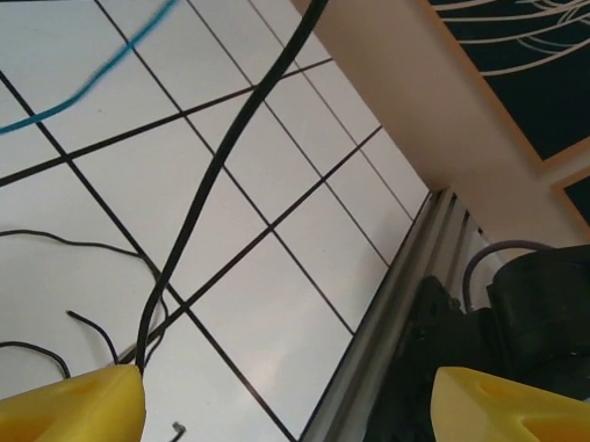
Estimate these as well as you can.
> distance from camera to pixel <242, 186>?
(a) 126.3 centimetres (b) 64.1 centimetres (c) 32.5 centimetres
c
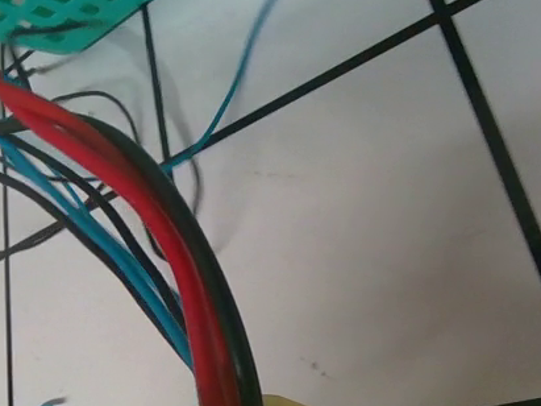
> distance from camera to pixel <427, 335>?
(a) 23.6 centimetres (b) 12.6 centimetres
b
